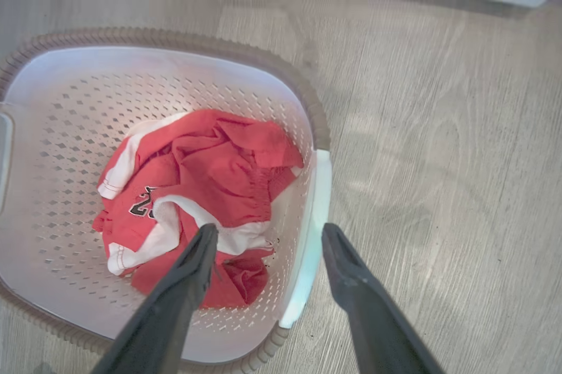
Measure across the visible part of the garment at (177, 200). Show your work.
True size ≈ 20.0 cm
Edges: (99, 183), (269, 221)
Apparent size = sqrt((269 - 99)^2 + (221 - 183)^2) = 174 px
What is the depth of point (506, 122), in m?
0.269
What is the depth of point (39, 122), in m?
0.252
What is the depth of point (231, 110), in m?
0.266
